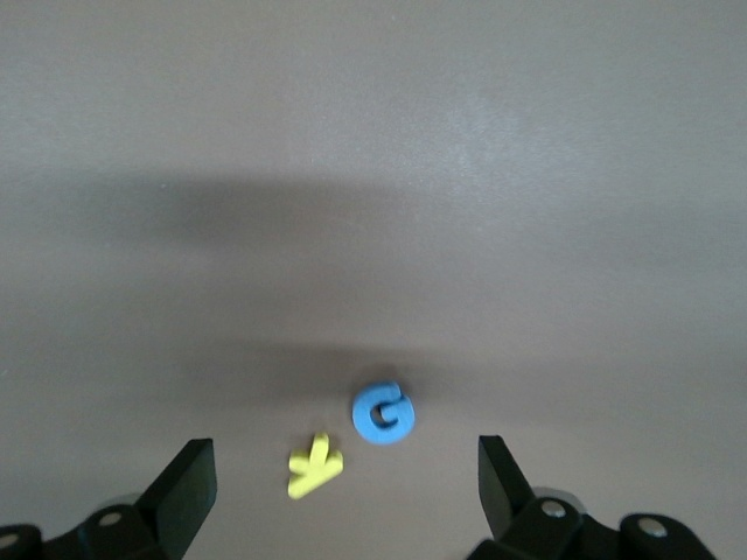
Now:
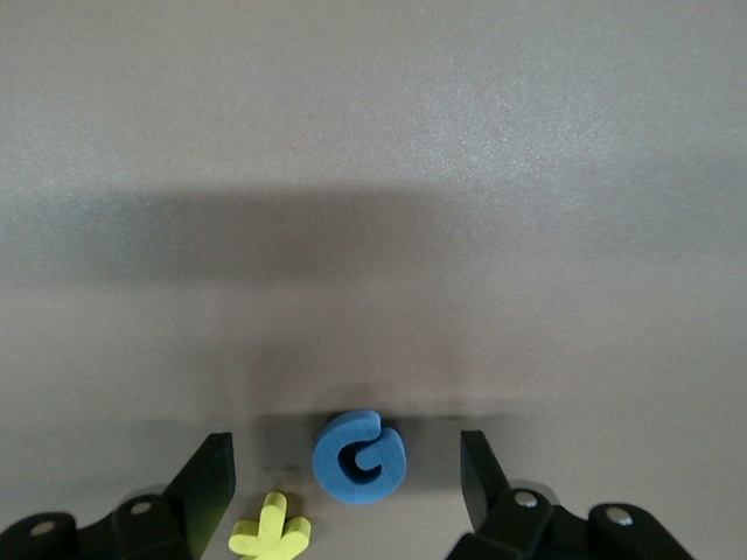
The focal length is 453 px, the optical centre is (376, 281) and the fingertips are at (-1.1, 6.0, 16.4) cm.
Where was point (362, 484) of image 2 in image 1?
[385, 431]
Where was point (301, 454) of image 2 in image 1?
[340, 406]
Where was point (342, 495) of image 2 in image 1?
[370, 437]
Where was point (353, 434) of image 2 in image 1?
[381, 397]
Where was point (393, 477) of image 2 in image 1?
[405, 427]
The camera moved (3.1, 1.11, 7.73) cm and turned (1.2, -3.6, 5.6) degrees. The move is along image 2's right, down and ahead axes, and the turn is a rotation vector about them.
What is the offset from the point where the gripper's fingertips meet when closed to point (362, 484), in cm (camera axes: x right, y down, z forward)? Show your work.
In image 1: (385, 431)
Lens distortion: small
Without the rotation = (385, 431) rotated by (-1.2, 3.6, -5.6) degrees = (429, 439)
Disparity in x = 429 - 362 = 67 px
Pixels from centre = 429 - 376 = 53 px
Depth = (focal length · move right - pixels from centre · move ahead) / disparity = (453 · 3.1 - 53 · 7.73) / 67 = (1404.3 - 409.69) / 67 = 994.61 / 67 = 14.8 cm
Right of the camera = (x - centre x) · depth / focal length = (362 - 376) · 14.8 / 453 = -0.5 cm
Down from the camera = (y - centre y) · depth / focal length = (484 - 281) · 14.8 / 453 = 6.6 cm
From the fingertips = (right, down, depth) - fingertips = (-0.5, 6.6, 14.8) - (-1.1, 6.0, 16.4) = (0.6, 0.6, -1.6) cm
Between the fingers? yes
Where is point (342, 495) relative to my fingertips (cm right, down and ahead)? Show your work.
In image 1: (370, 437)
Lens distortion: small
Without the rotation = (370, 437) rotated by (-1.2, 3.6, -5.6) degrees = (414, 446)
Disparity in x = 414 - 342 = 72 px
Pixels from centre = 414 - 376 = 38 px
Depth = (focal length · move right - pixels from centre · move ahead) / disparity = (453 · 3.1 - 38 · 7.73) / 72 = (1404.3 - 293.74) / 72 = 1110.56 / 72 = 15.4 cm
Right of the camera = (x - centre x) · depth / focal length = (342 - 376) · 15.4 / 453 = -1.2 cm
Down from the camera = (y - centre y) · depth / focal length = (495 - 281) · 15.4 / 453 = 7.3 cm
From the fingertips = (right, down, depth) - fingertips = (-1.2, 7.3, 15.4) - (-1.1, 6.0, 16.4) = (-0.1, 1.3, -1.0) cm
Between the fingers? maybe
